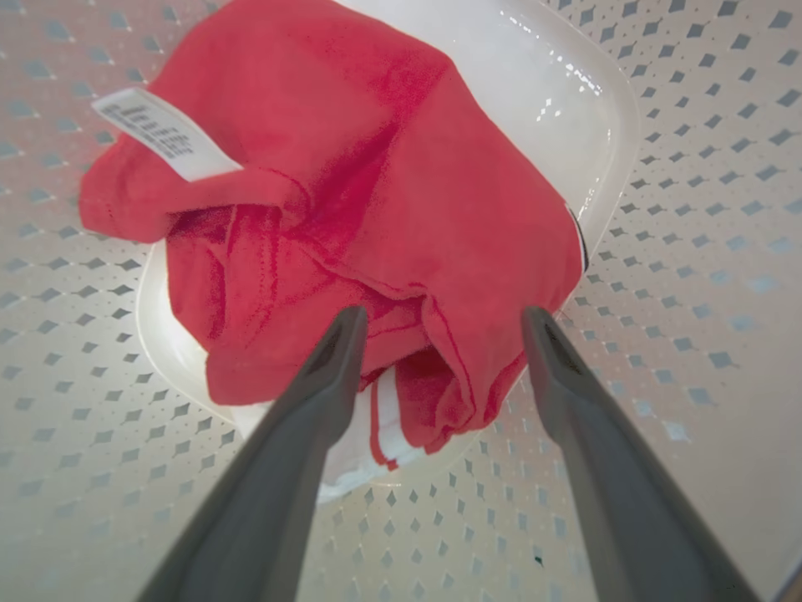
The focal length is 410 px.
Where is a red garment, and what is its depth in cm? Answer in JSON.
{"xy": [386, 211], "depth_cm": 14.0}
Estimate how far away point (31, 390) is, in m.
0.133
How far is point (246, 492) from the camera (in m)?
0.061
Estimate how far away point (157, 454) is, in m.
0.156
